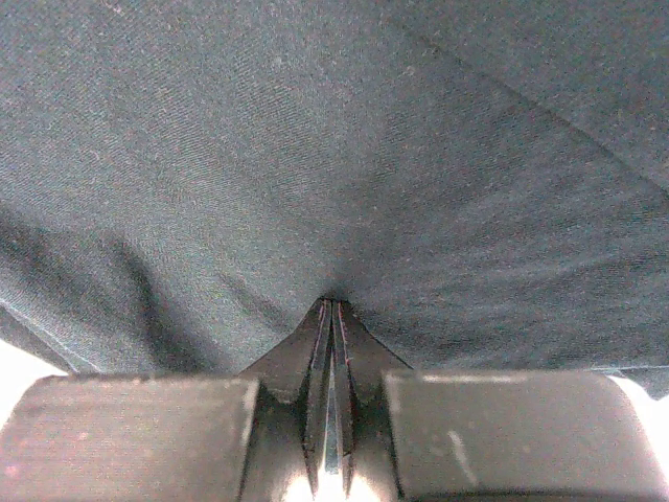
pixel (294, 130) or pixel (161, 466) nearer to camera
a) pixel (161, 466)
b) pixel (294, 130)
Answer: a
the puckered black cloth at (335, 157) or pixel (418, 16) nearer to camera
a) the puckered black cloth at (335, 157)
b) pixel (418, 16)
Answer: b
pixel (411, 472) or pixel (425, 299) nearer to camera
a) pixel (411, 472)
b) pixel (425, 299)
Answer: a
pixel (381, 59) or pixel (561, 340) nearer to camera
a) pixel (381, 59)
b) pixel (561, 340)
Answer: a
